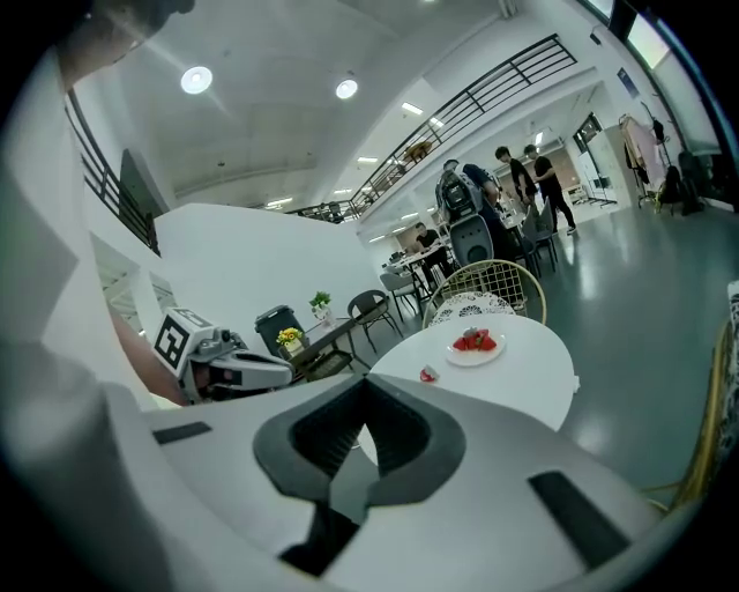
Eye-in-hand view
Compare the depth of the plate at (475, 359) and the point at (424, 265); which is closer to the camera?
The plate at (475, 359).
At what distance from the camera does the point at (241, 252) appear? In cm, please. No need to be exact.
About 264 centimeters.
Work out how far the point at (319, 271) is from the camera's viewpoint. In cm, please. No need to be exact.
About 345 centimeters.
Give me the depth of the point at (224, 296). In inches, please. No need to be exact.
About 91 inches.
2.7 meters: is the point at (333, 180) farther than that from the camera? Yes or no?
Yes.
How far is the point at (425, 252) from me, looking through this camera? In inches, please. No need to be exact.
About 106 inches.
